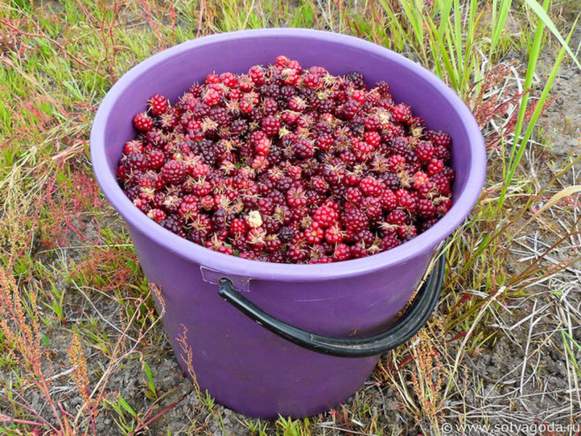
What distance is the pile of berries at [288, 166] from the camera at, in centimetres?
62.0 cm.
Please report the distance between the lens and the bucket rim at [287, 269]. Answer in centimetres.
51.1 cm.
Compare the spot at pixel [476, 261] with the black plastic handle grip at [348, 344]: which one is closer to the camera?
The black plastic handle grip at [348, 344].
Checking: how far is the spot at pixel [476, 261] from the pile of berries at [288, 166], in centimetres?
25.9 cm.
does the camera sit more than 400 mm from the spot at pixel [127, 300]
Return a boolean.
True
